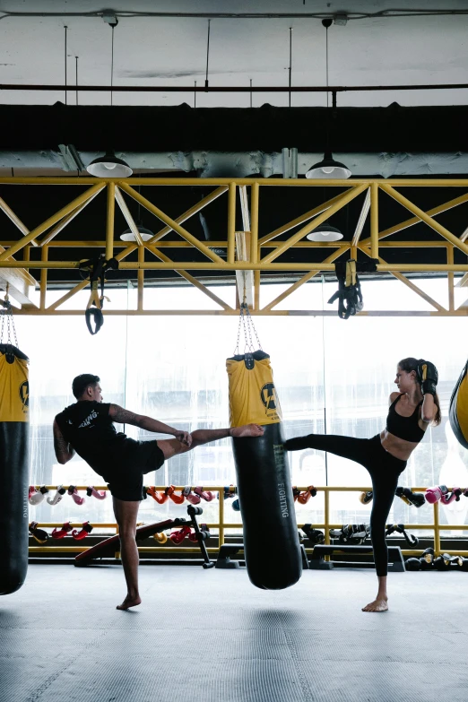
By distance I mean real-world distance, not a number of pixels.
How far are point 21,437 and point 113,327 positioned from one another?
5.05 m

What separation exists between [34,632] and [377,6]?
5.55 m

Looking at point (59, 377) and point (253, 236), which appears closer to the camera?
point (253, 236)

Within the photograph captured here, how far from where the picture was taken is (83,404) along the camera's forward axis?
5113 millimetres

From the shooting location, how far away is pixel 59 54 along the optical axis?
256 inches

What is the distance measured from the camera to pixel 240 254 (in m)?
6.07

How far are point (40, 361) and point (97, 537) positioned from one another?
2740 mm

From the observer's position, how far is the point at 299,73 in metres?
6.90

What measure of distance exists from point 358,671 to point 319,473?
6.33m

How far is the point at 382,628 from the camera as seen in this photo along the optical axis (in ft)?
14.7

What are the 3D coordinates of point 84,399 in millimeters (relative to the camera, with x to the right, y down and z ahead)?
(-1183, 384, 5219)

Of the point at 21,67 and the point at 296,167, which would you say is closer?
the point at 296,167

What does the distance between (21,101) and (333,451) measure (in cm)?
555

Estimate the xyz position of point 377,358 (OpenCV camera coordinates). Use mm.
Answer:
(2109, 106, 9711)

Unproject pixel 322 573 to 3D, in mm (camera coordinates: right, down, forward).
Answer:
(1018, 2563, 7590)

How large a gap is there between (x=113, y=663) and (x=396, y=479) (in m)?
2.57

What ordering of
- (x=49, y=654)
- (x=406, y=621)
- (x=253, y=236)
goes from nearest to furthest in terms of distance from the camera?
(x=49, y=654), (x=406, y=621), (x=253, y=236)

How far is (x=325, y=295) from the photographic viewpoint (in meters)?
10.0

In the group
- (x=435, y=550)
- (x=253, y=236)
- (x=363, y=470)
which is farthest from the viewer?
(x=363, y=470)

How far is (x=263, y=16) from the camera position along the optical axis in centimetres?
583

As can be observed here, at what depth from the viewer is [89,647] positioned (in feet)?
12.7

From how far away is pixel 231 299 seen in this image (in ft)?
33.4

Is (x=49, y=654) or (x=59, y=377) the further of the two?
(x=59, y=377)
